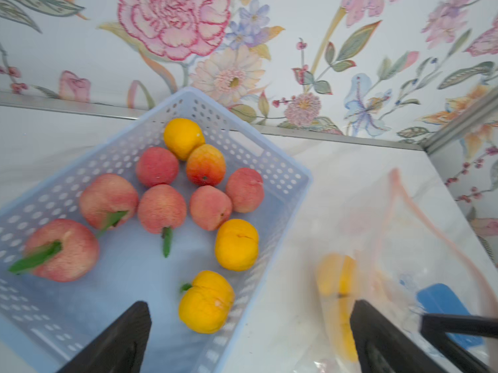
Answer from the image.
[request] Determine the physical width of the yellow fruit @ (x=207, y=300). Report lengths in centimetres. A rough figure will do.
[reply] 5 centimetres or so.
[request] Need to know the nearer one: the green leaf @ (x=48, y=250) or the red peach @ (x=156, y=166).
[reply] The green leaf is in front.
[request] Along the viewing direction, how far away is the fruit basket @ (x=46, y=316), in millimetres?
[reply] The fruit basket @ (x=46, y=316) sits about 232 millimetres away.
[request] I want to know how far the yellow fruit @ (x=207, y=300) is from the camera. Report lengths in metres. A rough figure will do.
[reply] The camera is 0.24 metres from the yellow fruit @ (x=207, y=300).
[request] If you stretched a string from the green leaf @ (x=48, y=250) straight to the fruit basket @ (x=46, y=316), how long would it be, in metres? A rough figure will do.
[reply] About 0.07 metres apart.
